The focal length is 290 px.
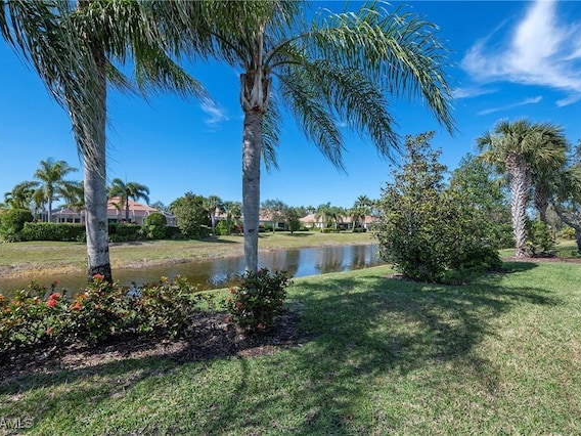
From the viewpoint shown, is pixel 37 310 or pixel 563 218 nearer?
pixel 37 310

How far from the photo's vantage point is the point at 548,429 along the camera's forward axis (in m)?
2.28

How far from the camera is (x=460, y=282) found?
743 cm

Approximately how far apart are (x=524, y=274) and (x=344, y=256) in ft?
48.3

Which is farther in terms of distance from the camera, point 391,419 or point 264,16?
point 264,16

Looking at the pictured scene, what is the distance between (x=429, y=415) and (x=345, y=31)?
4436 millimetres

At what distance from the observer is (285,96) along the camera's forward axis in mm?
6575

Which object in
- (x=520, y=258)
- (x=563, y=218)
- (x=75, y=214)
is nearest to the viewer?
(x=520, y=258)

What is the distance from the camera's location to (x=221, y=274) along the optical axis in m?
14.3

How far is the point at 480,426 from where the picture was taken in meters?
2.30

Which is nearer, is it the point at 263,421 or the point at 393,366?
the point at 263,421

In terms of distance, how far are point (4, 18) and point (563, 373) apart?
6151 mm

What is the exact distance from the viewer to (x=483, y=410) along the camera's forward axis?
249cm

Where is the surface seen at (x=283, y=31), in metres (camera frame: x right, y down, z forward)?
(-0.10, -2.87, 4.48)

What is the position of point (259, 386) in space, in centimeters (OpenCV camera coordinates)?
(-30, 159, 274)

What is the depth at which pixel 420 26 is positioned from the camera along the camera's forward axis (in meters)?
3.78

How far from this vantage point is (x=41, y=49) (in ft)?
8.18

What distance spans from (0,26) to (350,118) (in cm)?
485

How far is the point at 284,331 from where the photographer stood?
13.4 feet

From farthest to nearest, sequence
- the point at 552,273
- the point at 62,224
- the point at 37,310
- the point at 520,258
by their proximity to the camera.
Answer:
the point at 62,224, the point at 520,258, the point at 552,273, the point at 37,310

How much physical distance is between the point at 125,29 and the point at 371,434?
457 cm

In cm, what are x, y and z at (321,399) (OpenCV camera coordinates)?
(28, 161, 258)

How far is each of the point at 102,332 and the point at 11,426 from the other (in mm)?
1113
